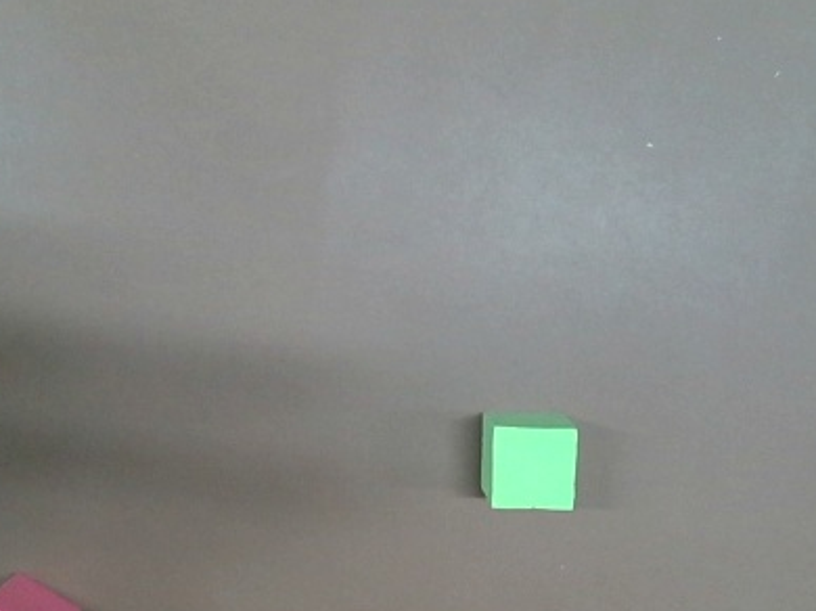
What's the grasp width for the green cube, in centimeters? -> approximately 6.6 cm
What's the camera depth reading for the green cube, in centimeters? -> approximately 56.7 cm
